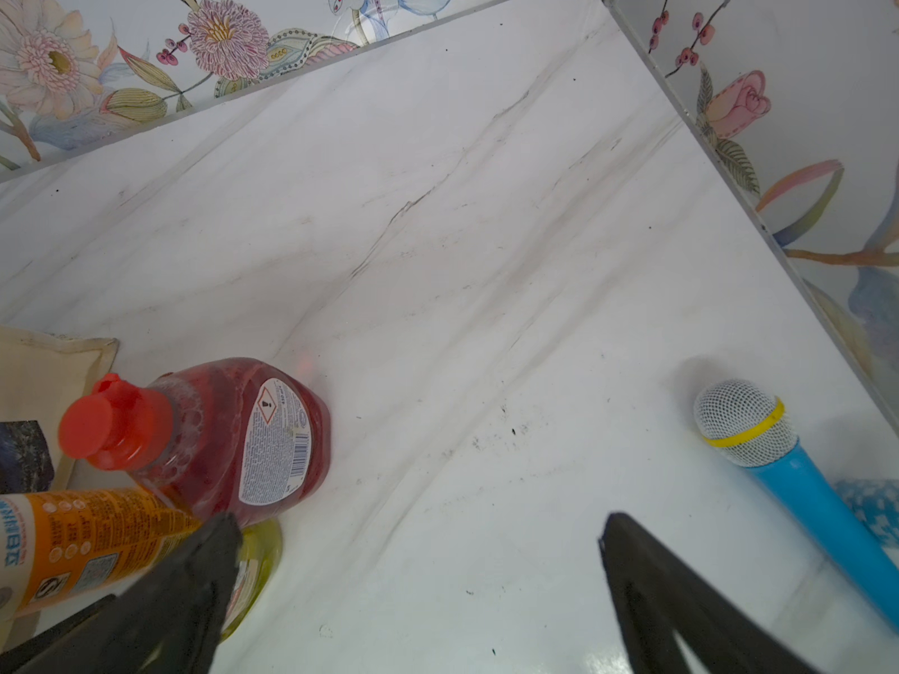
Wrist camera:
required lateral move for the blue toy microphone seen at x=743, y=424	right
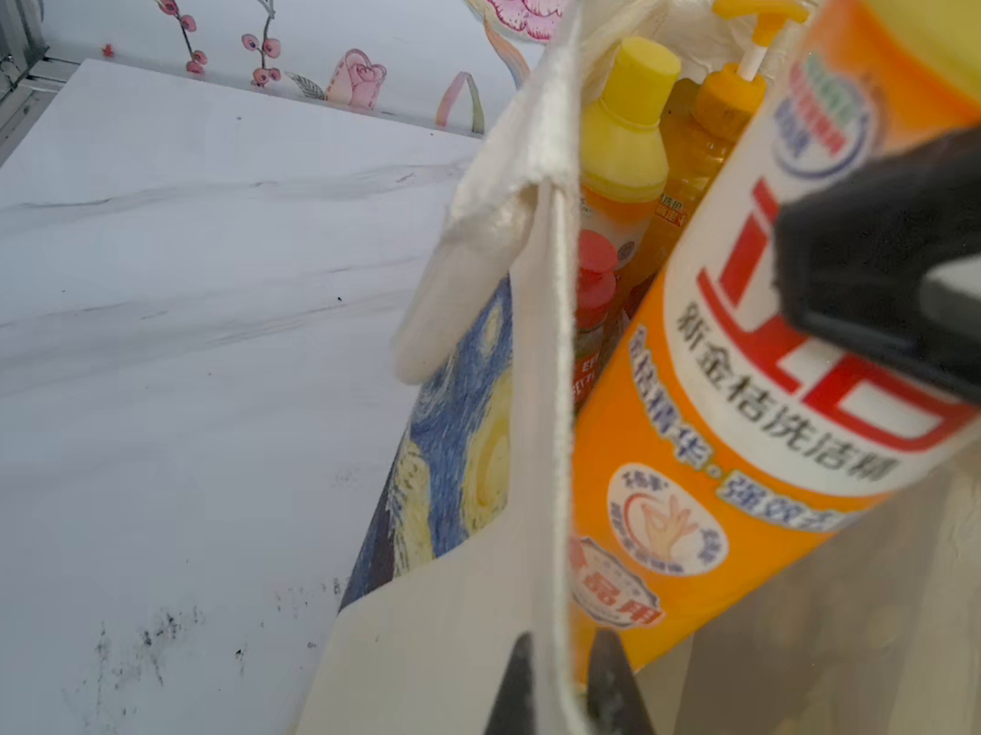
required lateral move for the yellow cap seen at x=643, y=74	right
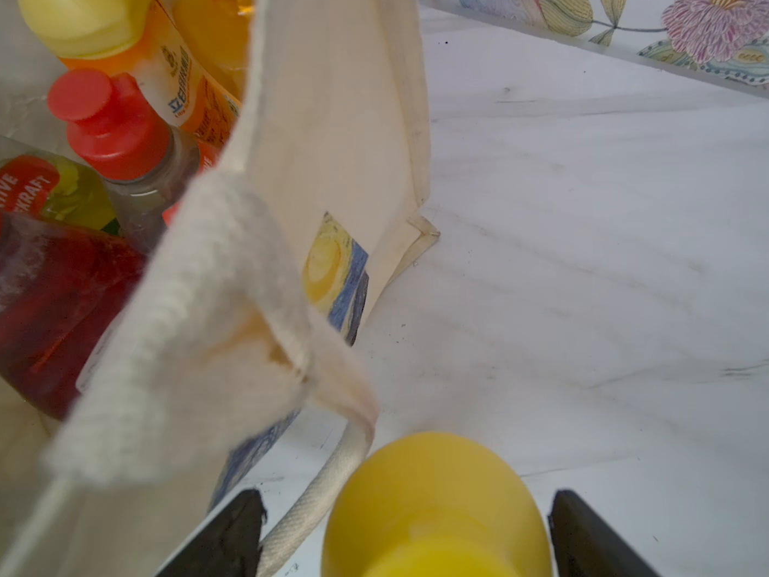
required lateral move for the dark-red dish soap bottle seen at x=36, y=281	left
